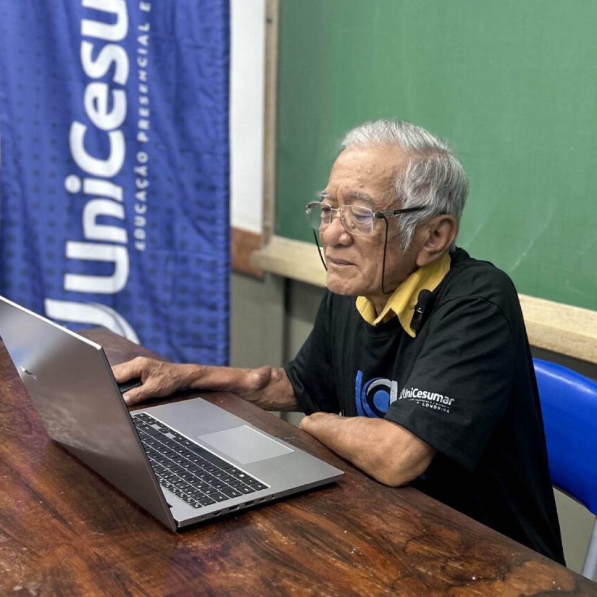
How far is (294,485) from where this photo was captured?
1.06 meters

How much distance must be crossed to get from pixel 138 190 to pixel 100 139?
0.19m

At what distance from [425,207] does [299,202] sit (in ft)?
4.32

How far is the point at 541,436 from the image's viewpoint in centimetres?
134

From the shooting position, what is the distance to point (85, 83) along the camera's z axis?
2.45 metres

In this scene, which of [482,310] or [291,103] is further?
[291,103]

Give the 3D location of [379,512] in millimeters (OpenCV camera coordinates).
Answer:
(101, 266, 1028)

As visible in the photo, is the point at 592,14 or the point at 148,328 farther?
the point at 148,328

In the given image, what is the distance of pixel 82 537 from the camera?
94cm

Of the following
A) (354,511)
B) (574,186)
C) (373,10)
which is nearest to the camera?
(354,511)

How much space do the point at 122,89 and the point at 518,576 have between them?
1.99m

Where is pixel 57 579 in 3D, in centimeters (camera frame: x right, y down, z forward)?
(-25, 29, 85)

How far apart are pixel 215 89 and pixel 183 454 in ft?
5.03

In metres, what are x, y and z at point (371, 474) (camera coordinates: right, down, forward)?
(0.10, 0.24, 1.14)

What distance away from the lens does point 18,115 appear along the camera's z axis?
8.05 feet

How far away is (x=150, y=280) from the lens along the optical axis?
103 inches

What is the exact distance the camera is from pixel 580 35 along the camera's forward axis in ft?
5.87

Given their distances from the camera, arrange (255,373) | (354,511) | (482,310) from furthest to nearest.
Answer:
(255,373), (482,310), (354,511)

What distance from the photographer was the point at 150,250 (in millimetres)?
2588

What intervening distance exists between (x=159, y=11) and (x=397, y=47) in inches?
28.6

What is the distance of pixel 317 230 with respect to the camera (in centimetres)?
256

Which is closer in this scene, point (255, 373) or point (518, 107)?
point (255, 373)

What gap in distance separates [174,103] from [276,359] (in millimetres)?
929
